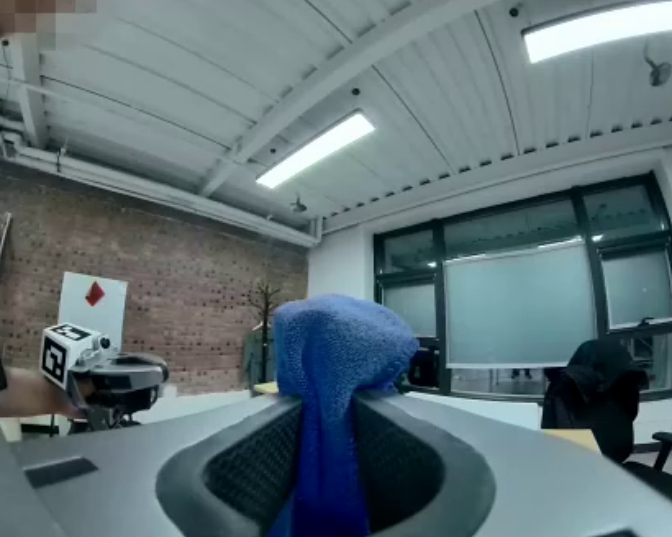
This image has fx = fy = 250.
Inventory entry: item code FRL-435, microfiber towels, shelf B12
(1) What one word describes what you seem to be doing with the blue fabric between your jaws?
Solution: Gripping
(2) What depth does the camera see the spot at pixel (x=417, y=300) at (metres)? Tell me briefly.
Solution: I'd say 3.17 meters.
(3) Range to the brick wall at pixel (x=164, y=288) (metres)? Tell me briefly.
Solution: About 2.46 meters.
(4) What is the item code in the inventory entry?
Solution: The item code is FRL-435.
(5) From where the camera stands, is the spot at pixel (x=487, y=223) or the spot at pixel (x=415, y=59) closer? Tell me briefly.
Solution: The spot at pixel (x=415, y=59), I think.
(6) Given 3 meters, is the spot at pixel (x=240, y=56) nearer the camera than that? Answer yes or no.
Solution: yes
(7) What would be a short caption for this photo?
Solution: Gripper holding a cloth indoors
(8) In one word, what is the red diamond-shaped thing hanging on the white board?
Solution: Decoration
